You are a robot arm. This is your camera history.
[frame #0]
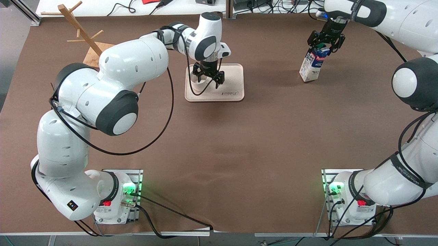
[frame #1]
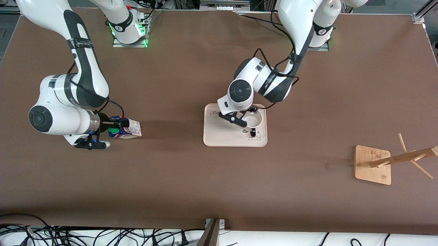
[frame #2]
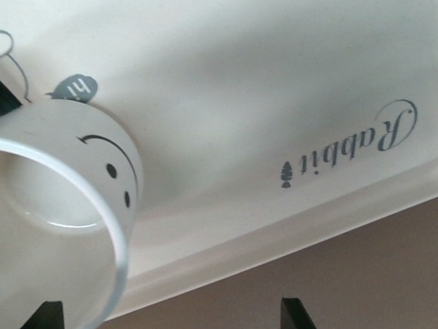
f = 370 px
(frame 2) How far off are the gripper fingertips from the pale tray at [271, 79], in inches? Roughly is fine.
5 in.
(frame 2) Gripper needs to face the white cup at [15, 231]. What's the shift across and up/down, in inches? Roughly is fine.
Left by 4 in and up by 1 in.
